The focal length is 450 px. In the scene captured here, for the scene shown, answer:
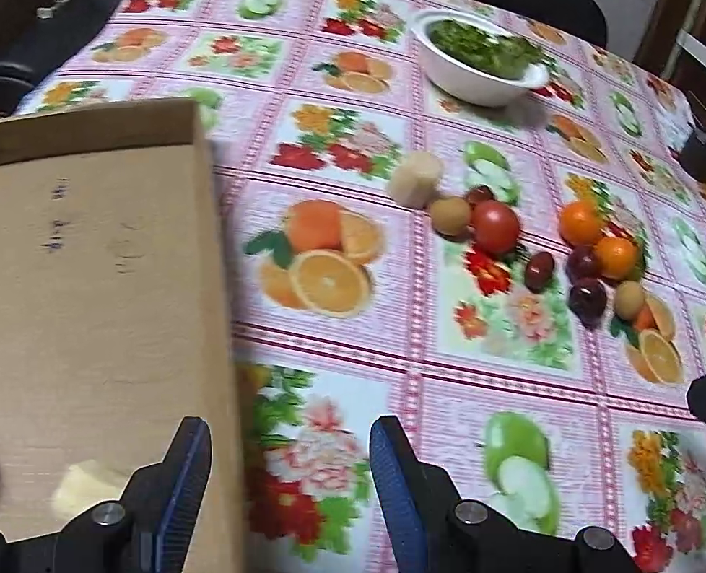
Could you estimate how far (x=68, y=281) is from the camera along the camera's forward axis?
20.5 cm

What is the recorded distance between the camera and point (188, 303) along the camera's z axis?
0.216m

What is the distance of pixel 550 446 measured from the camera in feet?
0.683

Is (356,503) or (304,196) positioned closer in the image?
(356,503)

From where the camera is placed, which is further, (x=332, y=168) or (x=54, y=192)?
(x=332, y=168)

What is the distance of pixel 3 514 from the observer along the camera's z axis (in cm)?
12.7

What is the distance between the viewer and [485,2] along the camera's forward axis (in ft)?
3.986

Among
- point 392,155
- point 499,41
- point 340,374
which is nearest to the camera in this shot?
point 340,374

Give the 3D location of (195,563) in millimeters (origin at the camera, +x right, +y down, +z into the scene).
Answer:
(-58, 109, 141)

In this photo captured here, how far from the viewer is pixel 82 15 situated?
3.480 ft

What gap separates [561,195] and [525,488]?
0.827 ft

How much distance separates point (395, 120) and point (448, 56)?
0.332 ft

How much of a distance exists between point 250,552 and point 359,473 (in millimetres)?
59

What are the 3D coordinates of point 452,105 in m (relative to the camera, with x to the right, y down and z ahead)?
(0.101, -0.174, 0.400)

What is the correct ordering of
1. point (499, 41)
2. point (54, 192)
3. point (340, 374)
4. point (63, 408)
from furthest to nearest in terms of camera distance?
point (499, 41), point (54, 192), point (340, 374), point (63, 408)

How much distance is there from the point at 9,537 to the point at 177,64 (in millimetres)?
407

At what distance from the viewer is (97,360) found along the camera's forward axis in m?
0.183

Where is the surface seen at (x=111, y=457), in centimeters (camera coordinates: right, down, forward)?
(-10.1, 7.3, 15.9)

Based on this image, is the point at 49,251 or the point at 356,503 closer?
the point at 356,503

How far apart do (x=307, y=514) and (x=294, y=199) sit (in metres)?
0.191

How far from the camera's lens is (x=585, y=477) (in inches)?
7.85

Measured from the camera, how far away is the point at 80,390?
0.172m

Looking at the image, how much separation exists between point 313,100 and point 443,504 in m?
0.348
